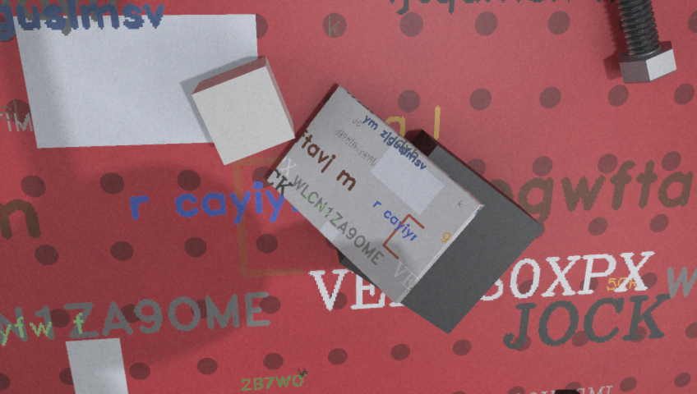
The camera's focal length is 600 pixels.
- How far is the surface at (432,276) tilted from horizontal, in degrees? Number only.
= 0
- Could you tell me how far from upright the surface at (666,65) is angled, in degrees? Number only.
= 90
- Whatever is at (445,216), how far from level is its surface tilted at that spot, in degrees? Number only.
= 35
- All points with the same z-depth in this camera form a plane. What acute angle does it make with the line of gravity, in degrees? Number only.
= 69
